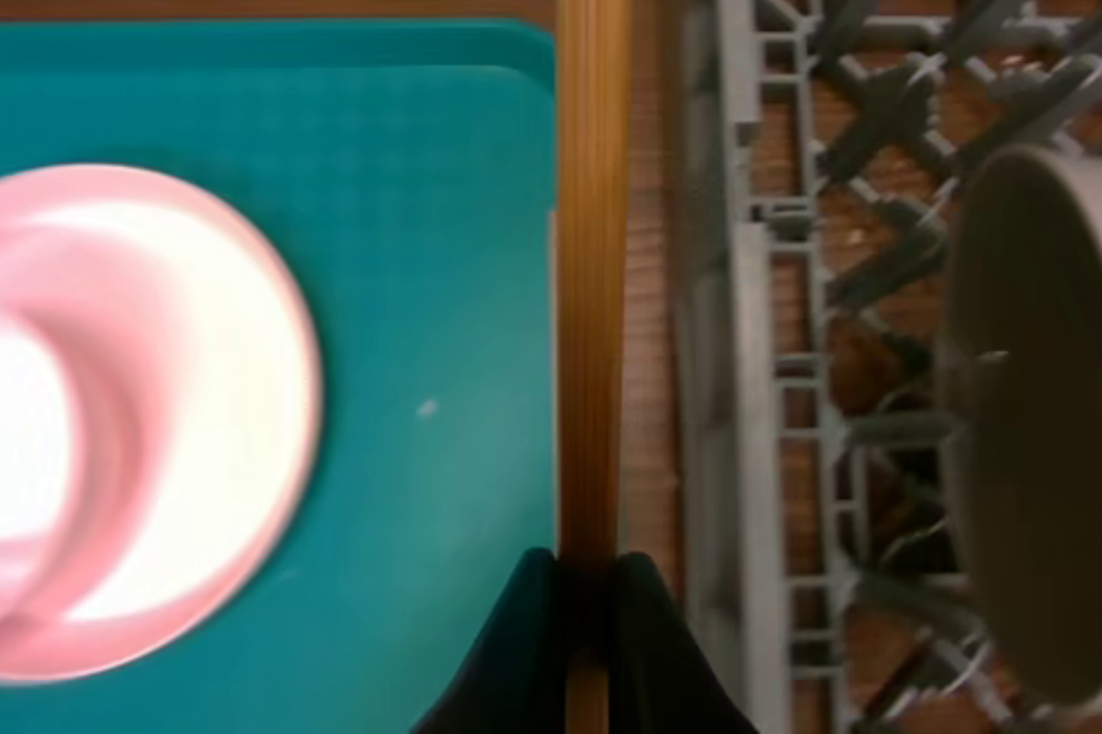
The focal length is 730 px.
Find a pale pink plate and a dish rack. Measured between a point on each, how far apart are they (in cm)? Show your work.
Pale pink plate: at (102, 248), depth: about 28.3 cm
Dish rack: at (889, 48), depth: about 30.4 cm
Gap across the image: about 32.7 cm
Depth gap = 30.4 - 28.3 = 2.1 cm
Distance = sqrt(gap across the image^2 + depth gap^2) = sqrt(32.7^2 + 2.1^2) = 32.8 cm
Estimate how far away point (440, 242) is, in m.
0.295
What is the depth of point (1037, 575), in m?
0.163
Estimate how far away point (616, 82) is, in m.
0.073
